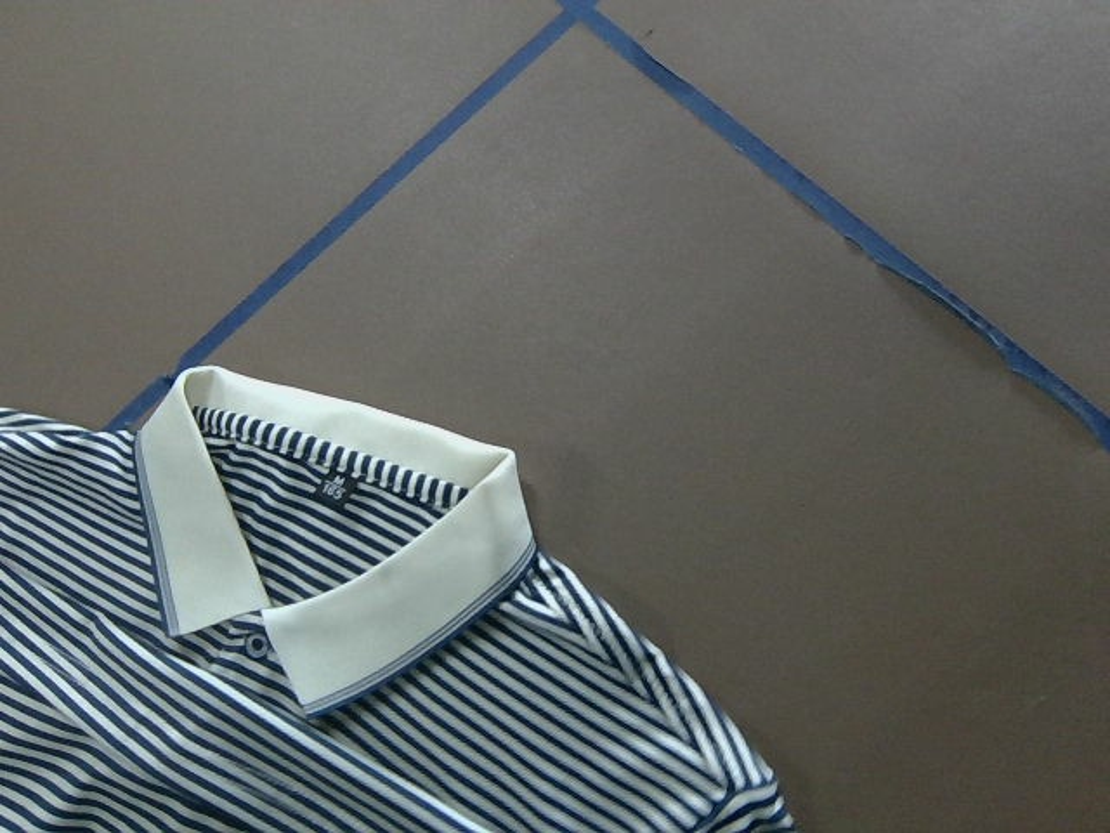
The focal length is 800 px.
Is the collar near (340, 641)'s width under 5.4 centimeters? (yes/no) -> no
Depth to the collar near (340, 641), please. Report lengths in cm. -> 30.2 centimeters or so.
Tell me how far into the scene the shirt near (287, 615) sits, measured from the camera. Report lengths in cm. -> Approximately 30.6 centimeters.
